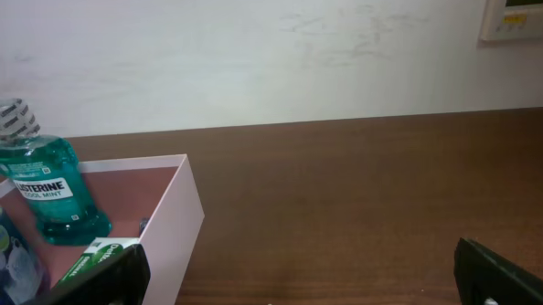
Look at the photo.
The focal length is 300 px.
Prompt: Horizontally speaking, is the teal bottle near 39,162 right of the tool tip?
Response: no

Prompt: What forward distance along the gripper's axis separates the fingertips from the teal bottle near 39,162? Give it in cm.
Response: I'd say 18.6 cm.

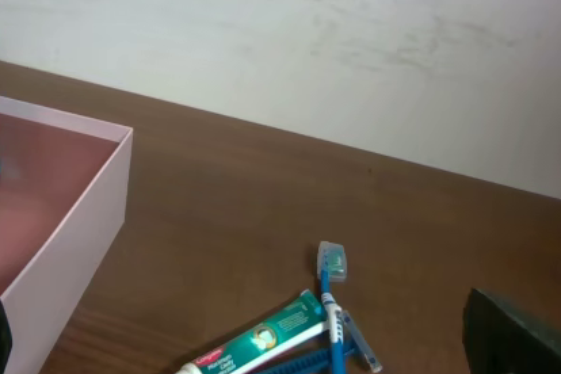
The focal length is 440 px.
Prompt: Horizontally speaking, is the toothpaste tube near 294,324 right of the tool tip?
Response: yes

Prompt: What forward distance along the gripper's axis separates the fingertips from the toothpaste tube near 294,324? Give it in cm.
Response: I'd say 16.0 cm.

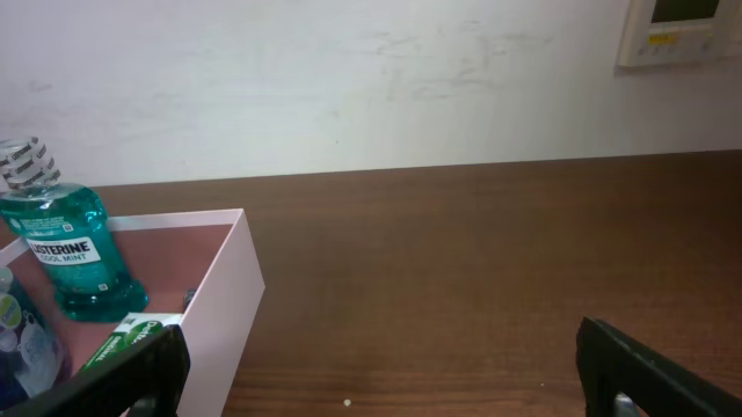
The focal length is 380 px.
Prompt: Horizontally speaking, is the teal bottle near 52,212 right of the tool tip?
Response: no

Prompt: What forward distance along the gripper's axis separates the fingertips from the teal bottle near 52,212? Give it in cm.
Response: I'd say 19.0 cm.

